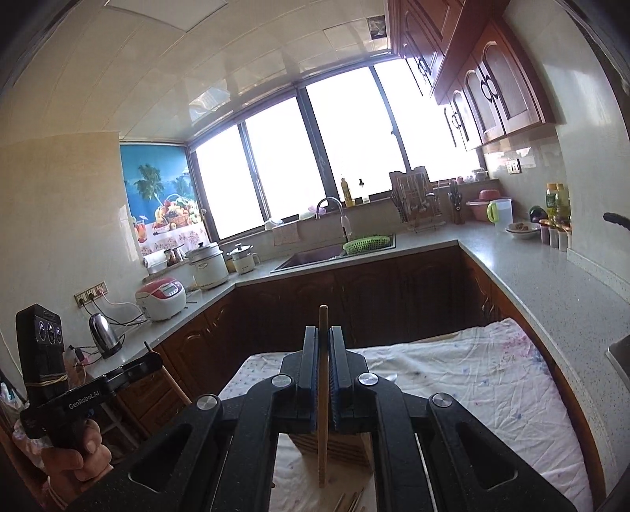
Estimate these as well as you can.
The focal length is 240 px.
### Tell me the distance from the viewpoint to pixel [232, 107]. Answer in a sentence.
The distance from the camera to pixel [232, 107] is 5.9 feet.

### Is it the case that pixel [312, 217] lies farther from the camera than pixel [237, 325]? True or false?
True

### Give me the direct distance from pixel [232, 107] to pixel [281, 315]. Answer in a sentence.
A string stretched from pixel [232, 107] to pixel [281, 315] would measure 6.3 feet.

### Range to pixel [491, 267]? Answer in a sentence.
The picture puts pixel [491, 267] at a depth of 2.3 feet.

